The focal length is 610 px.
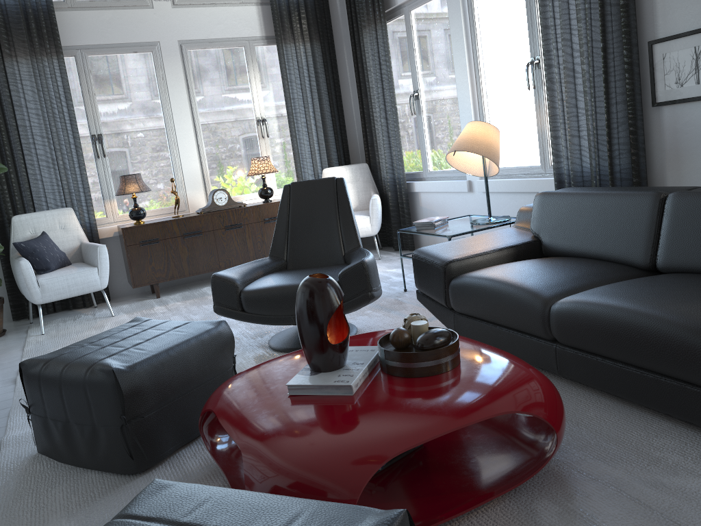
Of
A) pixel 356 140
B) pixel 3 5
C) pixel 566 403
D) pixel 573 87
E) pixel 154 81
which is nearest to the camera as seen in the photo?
pixel 566 403

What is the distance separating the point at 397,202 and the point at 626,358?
3619mm

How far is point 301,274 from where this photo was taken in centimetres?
308

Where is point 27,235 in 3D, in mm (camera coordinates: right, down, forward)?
(-2422, -20, 4552)

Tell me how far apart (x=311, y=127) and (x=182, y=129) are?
1.18 meters

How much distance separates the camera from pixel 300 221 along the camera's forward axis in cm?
347

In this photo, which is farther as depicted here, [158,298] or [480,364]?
[158,298]

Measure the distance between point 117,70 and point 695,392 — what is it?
4.80 metres

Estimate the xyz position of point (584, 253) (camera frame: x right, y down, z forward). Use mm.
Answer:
(1044, 64, 2701)

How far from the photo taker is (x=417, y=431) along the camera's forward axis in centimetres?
144

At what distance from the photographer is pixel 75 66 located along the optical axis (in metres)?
4.92

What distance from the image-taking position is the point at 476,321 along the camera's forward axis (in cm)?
262

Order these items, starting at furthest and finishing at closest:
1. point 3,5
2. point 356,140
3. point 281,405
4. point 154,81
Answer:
point 356,140, point 154,81, point 3,5, point 281,405

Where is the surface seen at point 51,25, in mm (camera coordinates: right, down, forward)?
(-2318, -1647, 4694)

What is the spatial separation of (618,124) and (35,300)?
12.6 ft

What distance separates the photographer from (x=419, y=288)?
2977 mm

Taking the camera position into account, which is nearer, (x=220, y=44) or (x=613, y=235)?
(x=613, y=235)

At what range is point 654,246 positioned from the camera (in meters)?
2.40

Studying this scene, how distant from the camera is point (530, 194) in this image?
404 centimetres

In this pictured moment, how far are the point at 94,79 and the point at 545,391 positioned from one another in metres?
4.60

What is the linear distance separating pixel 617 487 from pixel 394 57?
4.41 metres

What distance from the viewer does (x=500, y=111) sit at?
424 centimetres
